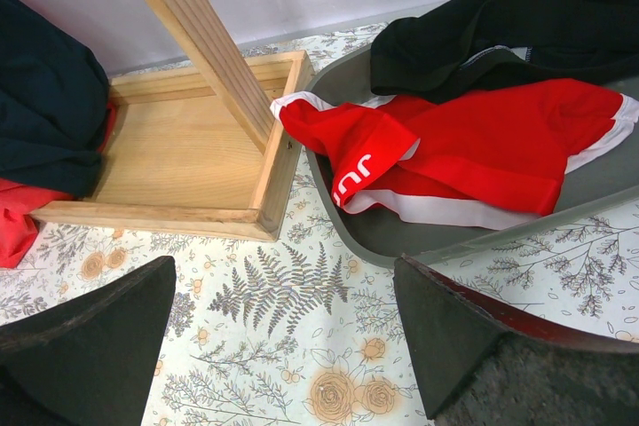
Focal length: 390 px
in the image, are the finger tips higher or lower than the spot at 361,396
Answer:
The finger tips are higher in the image.
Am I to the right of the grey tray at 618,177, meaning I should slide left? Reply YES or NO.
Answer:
NO
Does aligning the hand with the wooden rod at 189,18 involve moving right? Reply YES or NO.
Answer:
NO
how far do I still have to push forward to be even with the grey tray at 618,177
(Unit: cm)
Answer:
Roughly 15.5 cm.
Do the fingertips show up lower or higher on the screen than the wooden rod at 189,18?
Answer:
In the image, the fingertips appear lower than the wooden rod at 189,18.
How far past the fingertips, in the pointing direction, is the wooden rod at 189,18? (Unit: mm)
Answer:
Still 235 mm.
